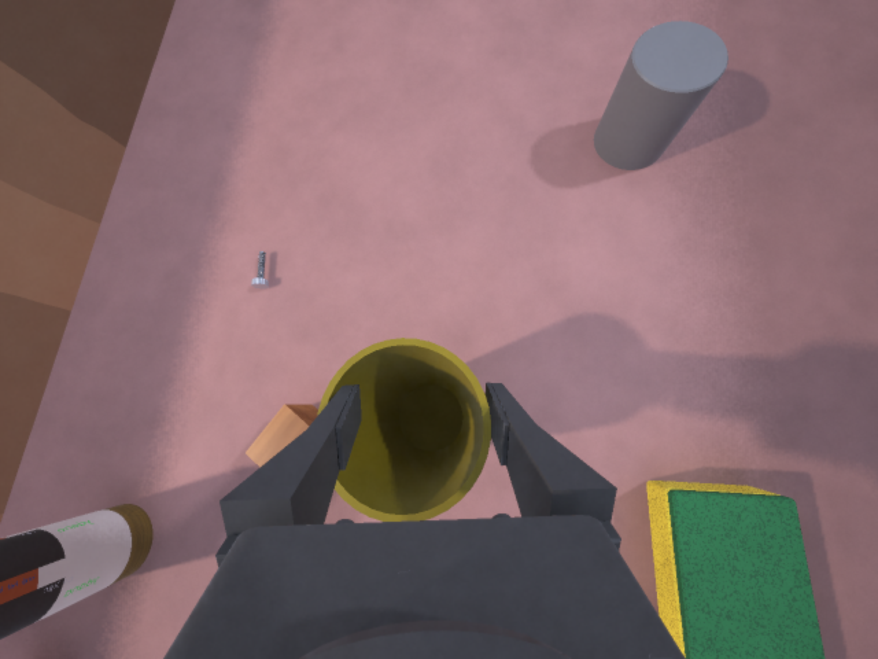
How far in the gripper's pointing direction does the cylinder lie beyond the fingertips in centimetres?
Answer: 8.7 cm
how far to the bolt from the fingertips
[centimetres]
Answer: 18.9 cm
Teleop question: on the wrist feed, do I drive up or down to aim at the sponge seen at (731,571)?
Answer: down
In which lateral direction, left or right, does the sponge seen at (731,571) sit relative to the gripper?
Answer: right
